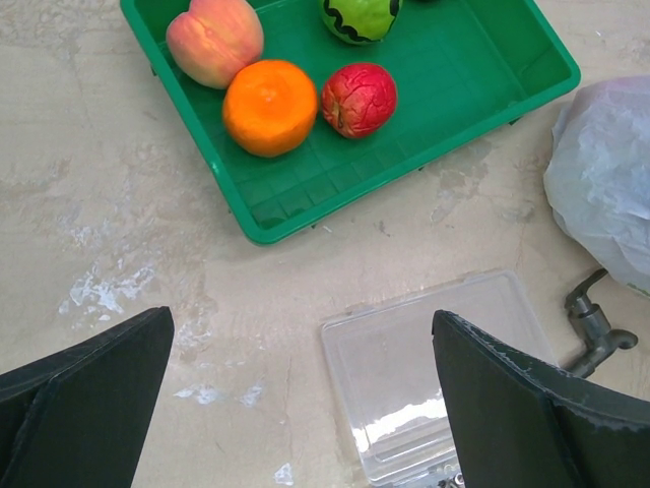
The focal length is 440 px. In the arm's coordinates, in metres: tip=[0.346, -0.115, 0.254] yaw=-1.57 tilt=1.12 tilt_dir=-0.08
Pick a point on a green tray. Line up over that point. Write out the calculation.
Green tray: at (473, 55)
Going straight down, the gripper lands at: (264, 348)
Error right in the image ≈ 0.218 m
Error up in the image ≈ 0.319 m
Image right, in the arm's axes = (cos(yaw), sin(yaw)) = (cos(-1.57), sin(-1.57)) = (0.001, -1.000)
Image up, in the arm's axes = (-sin(yaw), cos(yaw)) = (1.000, 0.001)
Move = error right · image right + error up · image up = 0.218 · (0.001, -1.000) + 0.319 · (1.000, 0.001) = (0.319, -0.218) m
Goal = tip + move = (0.346, -0.115) + (0.319, -0.218) = (0.665, -0.333) m
Distance to move = √(0.319² + (-0.218)²) = 0.386 m
Already lined up (within 0.02 m)? 0.386 ≥ 0.02, so no
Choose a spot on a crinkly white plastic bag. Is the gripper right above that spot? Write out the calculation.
Crinkly white plastic bag: at (647, 172)
Going straight down, the gripper lands at: (264, 348)
Error right in the image ≈ 0.306 m
Error up in the image ≈ 0.141 m
Image right, in the arm's axes = (cos(yaw), sin(yaw)) = (cos(-1.57), sin(-1.57)) = (0.001, -1.000)
Image up, in the arm's axes = (-sin(yaw), cos(yaw)) = (1.000, 0.001)
Move = error right · image right + error up · image up = 0.306 · (0.001, -1.000) + 0.141 · (1.000, 0.001) = (0.141, -0.306) m
Goal = tip + move = (0.346, -0.115) + (0.141, -0.306) = (0.487, -0.421) m
Distance to move = √(0.141² + (-0.306)²) = 0.337 m
Lined up (within 0.02 m)? 0.337 ≥ 0.02, so no
